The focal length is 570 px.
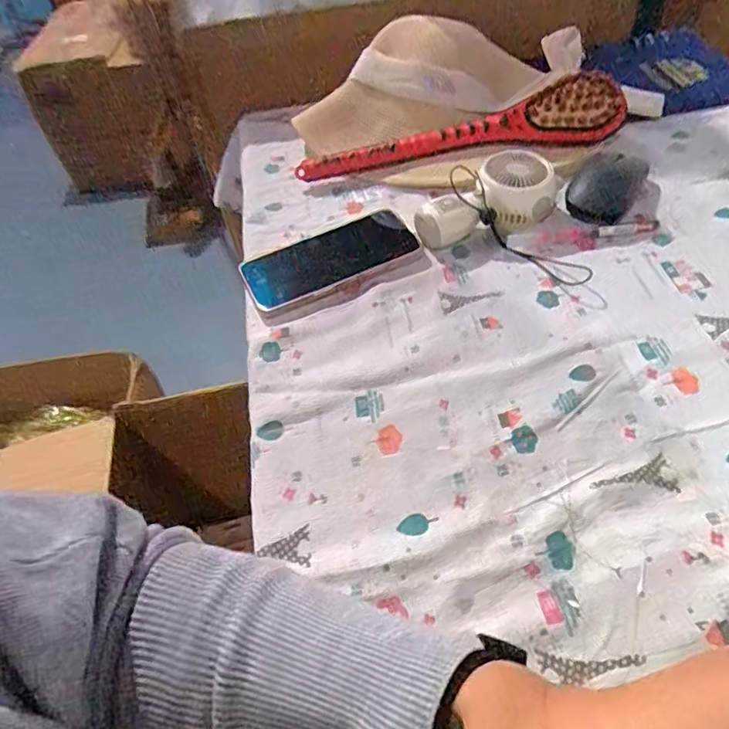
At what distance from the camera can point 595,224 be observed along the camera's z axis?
50.7 cm

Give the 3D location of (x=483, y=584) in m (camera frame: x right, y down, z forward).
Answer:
(0.067, 0.123, 0.318)

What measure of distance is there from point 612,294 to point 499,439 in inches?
6.72

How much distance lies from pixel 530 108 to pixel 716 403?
350 millimetres

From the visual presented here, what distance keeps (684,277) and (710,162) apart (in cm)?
18.2

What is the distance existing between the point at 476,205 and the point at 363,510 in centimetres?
29.6

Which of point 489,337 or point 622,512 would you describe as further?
point 489,337

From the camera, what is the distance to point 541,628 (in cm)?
29.9

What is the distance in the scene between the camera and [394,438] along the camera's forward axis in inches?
15.30

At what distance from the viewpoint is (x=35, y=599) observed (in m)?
0.23

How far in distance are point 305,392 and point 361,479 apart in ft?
0.28

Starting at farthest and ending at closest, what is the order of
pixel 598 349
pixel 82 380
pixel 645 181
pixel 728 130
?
pixel 82 380, pixel 728 130, pixel 645 181, pixel 598 349

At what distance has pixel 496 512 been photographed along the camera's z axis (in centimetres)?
34.3

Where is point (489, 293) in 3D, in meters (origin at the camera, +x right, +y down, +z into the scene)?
(0.104, -0.059, 0.471)

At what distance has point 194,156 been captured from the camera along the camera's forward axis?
1.22m

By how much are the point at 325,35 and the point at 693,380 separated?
0.65m

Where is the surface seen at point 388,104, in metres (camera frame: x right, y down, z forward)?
(0.025, -0.278, 0.609)

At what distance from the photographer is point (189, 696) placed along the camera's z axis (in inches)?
10.14

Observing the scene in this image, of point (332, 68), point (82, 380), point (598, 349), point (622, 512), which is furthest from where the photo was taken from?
point (82, 380)

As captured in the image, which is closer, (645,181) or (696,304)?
(696,304)

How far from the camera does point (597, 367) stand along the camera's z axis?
1.350 feet

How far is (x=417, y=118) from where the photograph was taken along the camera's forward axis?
1.991 ft

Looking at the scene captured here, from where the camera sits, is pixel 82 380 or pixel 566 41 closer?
pixel 566 41
